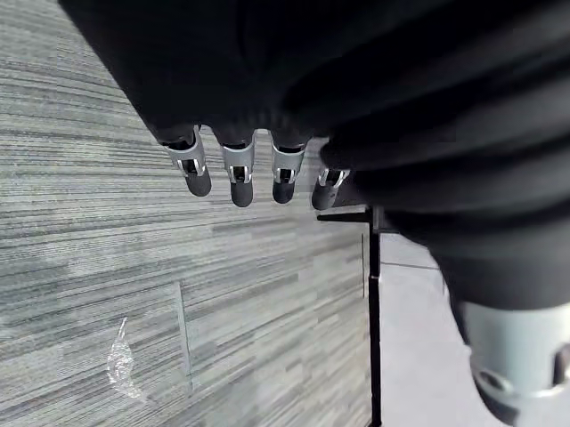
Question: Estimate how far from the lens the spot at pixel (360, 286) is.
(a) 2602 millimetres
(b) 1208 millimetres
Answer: (b)

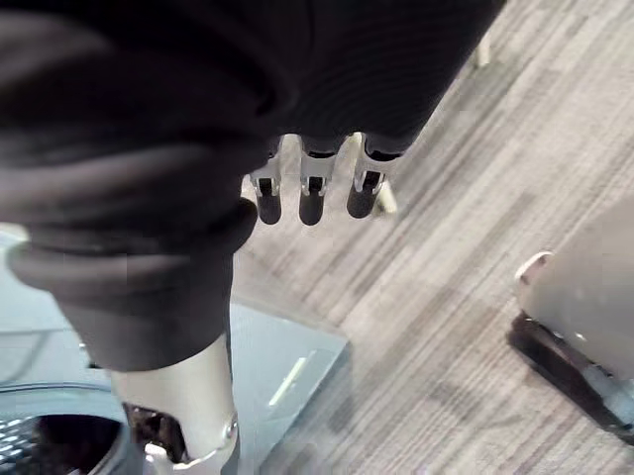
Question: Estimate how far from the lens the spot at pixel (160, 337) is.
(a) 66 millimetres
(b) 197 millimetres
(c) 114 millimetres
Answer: (a)

